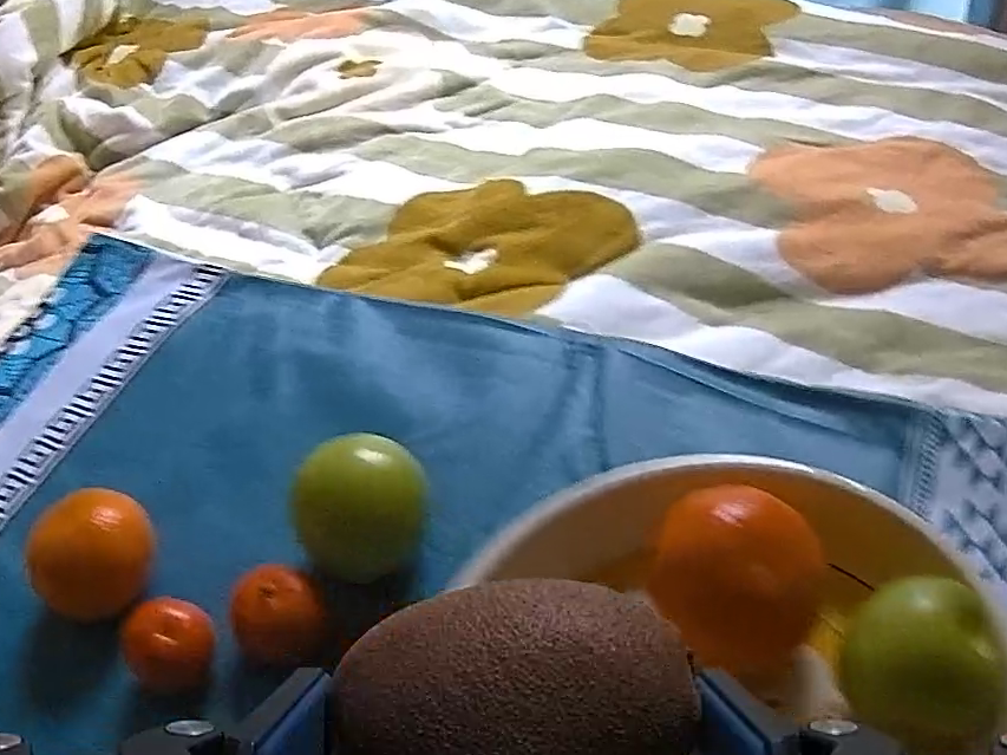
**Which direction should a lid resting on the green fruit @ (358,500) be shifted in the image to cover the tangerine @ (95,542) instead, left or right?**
Left.

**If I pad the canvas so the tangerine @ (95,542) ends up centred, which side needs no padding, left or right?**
Right.

